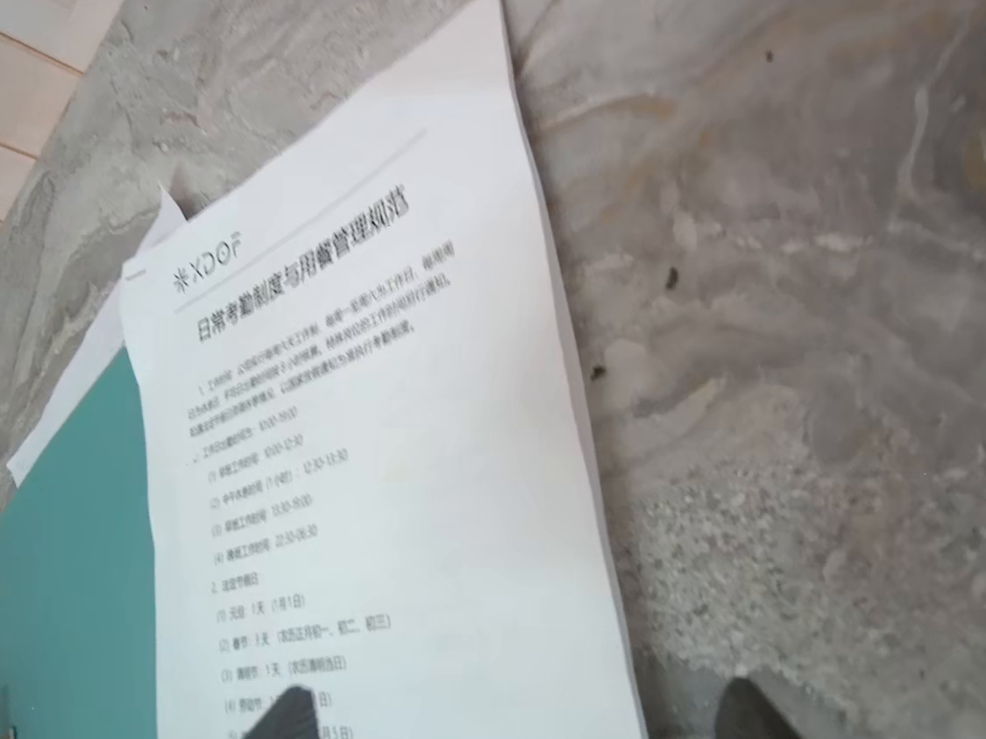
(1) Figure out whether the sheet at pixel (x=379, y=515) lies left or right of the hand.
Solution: left
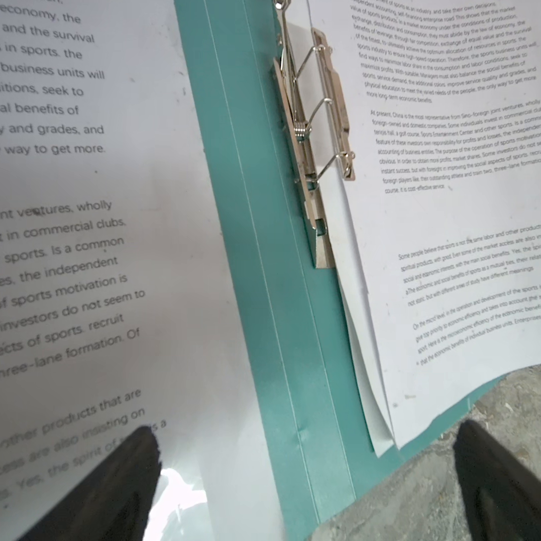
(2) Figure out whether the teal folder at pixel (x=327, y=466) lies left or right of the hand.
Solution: right
